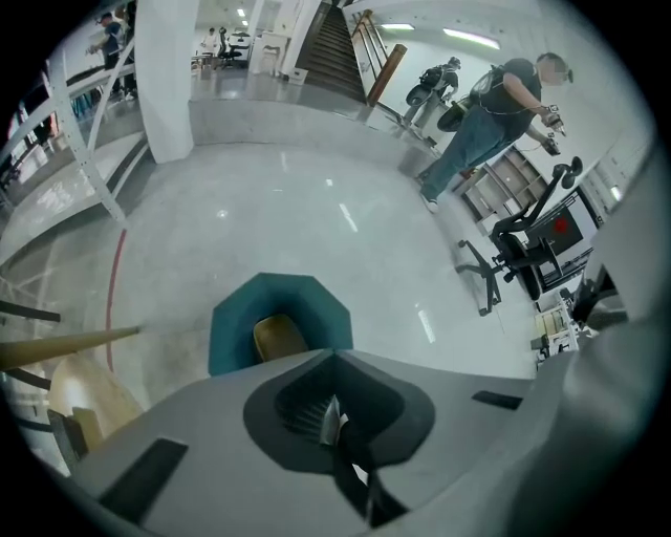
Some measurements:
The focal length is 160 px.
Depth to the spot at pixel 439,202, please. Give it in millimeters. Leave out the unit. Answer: 1544
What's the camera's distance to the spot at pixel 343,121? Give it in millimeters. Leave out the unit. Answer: 907
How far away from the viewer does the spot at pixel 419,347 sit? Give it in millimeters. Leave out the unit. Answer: 618
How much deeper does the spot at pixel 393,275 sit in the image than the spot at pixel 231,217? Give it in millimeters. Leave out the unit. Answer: 174
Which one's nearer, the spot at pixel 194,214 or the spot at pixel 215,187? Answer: spot at pixel 194,214
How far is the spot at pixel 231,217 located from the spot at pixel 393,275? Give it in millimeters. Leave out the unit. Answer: 786
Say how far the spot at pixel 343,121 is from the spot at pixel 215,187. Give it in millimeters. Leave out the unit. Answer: 979
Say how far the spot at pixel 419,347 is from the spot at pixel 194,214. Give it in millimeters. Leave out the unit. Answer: 1149
